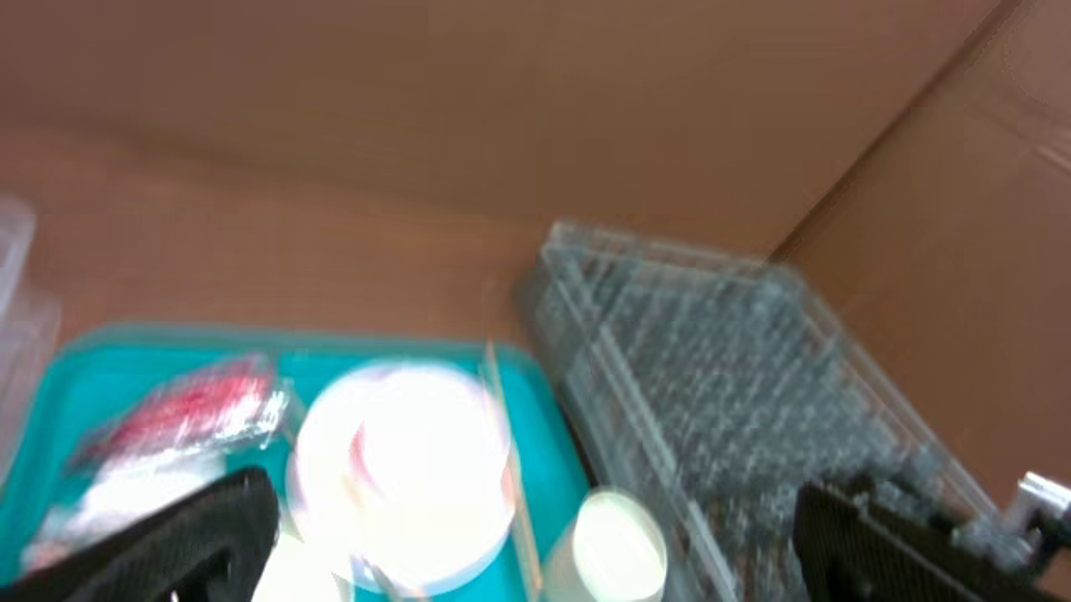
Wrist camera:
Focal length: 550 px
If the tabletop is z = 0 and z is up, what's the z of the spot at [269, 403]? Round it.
4 centimetres
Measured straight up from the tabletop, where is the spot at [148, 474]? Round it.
4 centimetres
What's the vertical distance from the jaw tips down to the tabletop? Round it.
34 centimetres
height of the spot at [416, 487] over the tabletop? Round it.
3 centimetres
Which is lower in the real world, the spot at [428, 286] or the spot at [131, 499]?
the spot at [428, 286]
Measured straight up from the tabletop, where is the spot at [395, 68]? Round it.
17 centimetres
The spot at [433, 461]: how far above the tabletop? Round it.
3 centimetres
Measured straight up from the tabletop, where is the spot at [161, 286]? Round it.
0 centimetres
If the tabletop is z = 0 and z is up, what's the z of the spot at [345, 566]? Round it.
4 centimetres
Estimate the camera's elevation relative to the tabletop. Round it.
42 centimetres
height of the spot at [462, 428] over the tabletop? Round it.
4 centimetres
